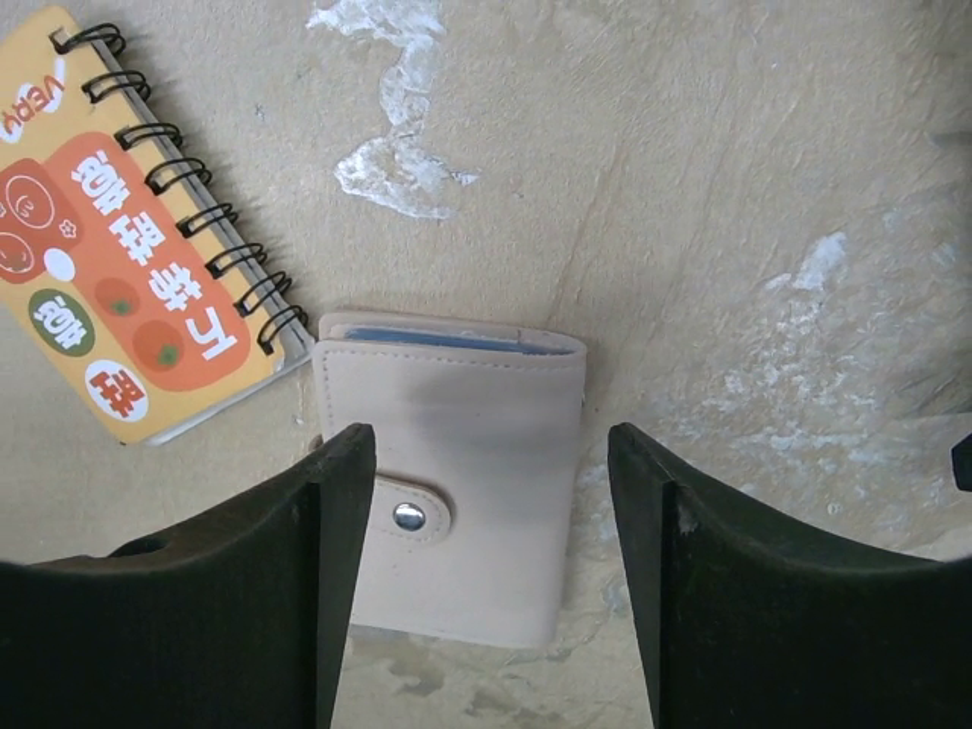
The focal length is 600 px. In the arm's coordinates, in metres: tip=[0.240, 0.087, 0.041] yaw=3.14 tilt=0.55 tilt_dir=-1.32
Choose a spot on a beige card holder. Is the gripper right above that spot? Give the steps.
Beige card holder: pixel (471, 403)
Going straight down, the gripper lands at: (501, 409)
Offset right in the image ≈ -0.009 m
Offset up in the image ≈ 0.002 m
Image right, in the arm's axes = (cos(yaw), sin(yaw)) = (cos(3.14), sin(3.14)) = (-1.000, 0.002)
Image up, in the arm's axes = (-sin(yaw), cos(yaw)) = (-0.002, -1.000)
Move = offset right · image right + offset up · image up = -0.009 · (-1.000, 0.002) + 0.002 · (-0.002, -1.000) = (0.009, -0.002) m
Target = tip + move = (0.240, 0.087) + (0.009, -0.002) = (0.249, 0.085) m
Length of the move = √(0.009² + (-0.002)²) = 0.009 m
Lined up (within 0.02 m)? 0.009 < 0.02, so yes
